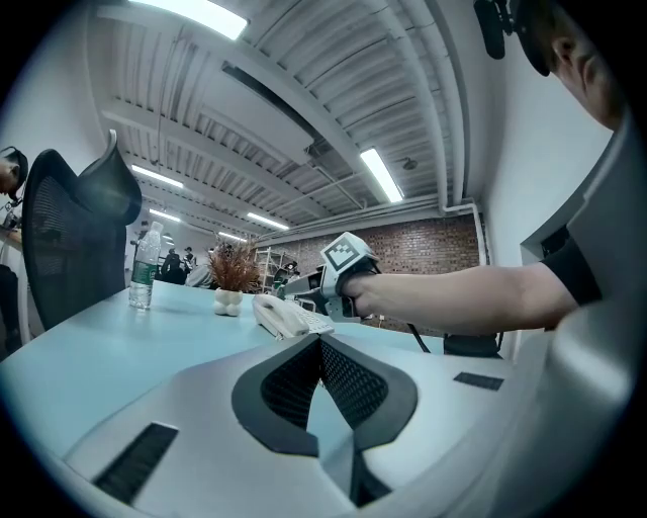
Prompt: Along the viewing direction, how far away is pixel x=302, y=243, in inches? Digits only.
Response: 194

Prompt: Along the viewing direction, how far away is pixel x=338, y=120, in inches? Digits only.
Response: 64

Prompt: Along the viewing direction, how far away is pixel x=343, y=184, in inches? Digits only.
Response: 113

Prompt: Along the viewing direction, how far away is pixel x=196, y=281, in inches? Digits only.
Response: 47

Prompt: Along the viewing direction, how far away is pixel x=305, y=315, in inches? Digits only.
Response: 18

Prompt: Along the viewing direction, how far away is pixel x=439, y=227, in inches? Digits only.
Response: 107

